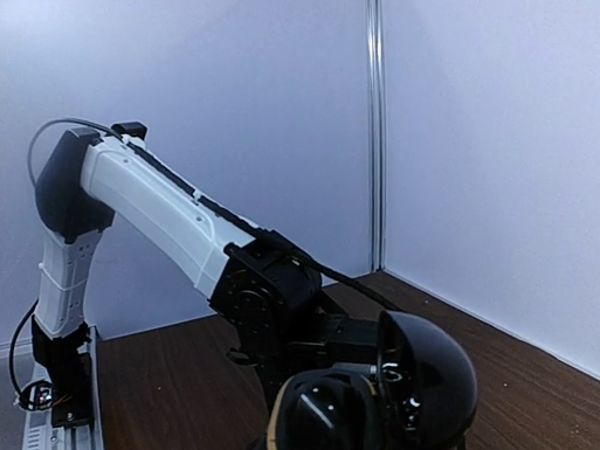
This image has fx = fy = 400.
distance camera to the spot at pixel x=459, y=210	77.9 centimeters.
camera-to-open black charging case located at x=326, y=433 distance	6.5 centimeters.
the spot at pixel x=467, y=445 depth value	41.6 centimeters.
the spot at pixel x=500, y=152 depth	66.1 centimeters.
